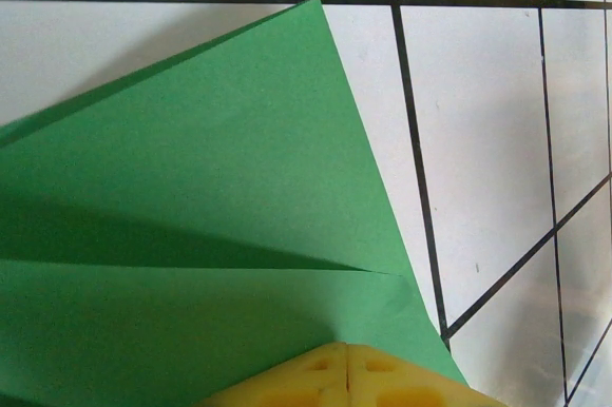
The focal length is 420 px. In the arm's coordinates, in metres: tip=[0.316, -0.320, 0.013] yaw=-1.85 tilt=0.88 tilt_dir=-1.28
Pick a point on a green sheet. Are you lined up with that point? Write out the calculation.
Green sheet: pixel (201, 232)
Going straight down, the gripper lands at: (332, 362)
Error right in the image ≈ -0.032 m
Error up in the image ≈ 0.031 m
Image right, in the arm's axes = (cos(yaw), sin(yaw)) = (cos(-1.85), sin(-1.85)) = (-0.276, -0.961)
Image up, in the arm's axes = (-sin(yaw), cos(yaw)) = (0.961, -0.276)
Move = error right × image right + error up × image up = -0.032 × (-0.276, -0.961) + 0.031 × (0.961, -0.276) = (0.039, 0.022) m
New position = tip + move = (0.316, -0.320) + (0.039, 0.022) = (0.355, -0.298) m
Distance to move = √(0.039² + 0.022²) = 0.045 m
Lined up (within 0.02 m)? 0.045 ≥ 0.02, so no
